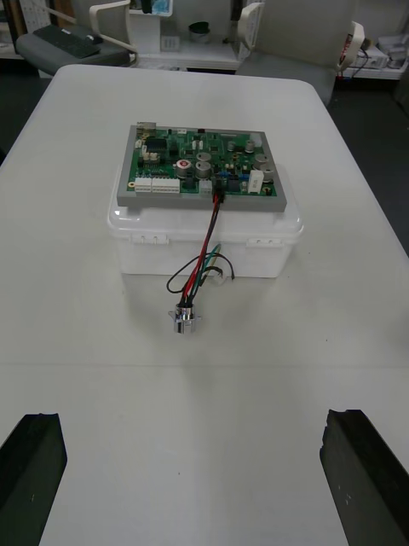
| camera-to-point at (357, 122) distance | 246.4 centimetres |
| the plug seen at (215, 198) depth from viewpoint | 37.0 centimetres |
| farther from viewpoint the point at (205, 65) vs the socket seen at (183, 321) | The point at (205, 65) |
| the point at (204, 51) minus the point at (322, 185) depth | 175.2 centimetres |
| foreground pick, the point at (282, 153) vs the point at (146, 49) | The point at (282, 153) |
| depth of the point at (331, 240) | 57.3 centimetres |
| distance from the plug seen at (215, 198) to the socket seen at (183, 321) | 14.0 centimetres |
